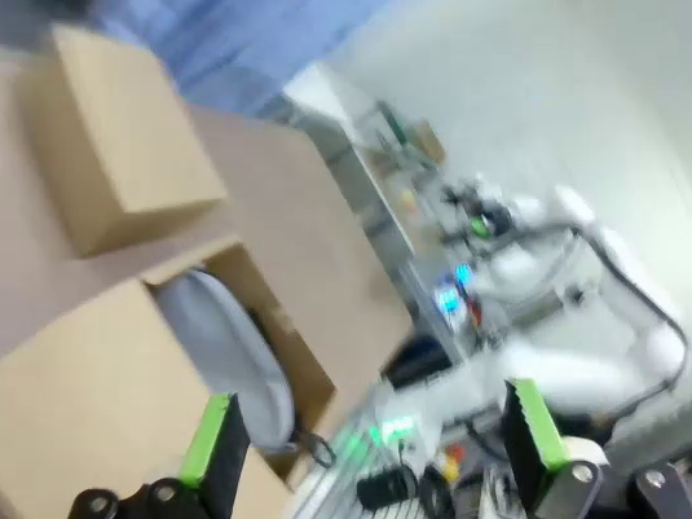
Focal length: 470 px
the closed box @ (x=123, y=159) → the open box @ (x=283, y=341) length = 10.7 in
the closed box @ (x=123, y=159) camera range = 16.1 in
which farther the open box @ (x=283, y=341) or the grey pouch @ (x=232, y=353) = the open box
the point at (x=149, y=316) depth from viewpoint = 14.0 in
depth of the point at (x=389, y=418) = 40.6 in
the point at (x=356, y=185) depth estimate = 82.4 in
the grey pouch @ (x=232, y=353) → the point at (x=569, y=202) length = 33.4 in
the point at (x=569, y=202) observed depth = 38.3 in
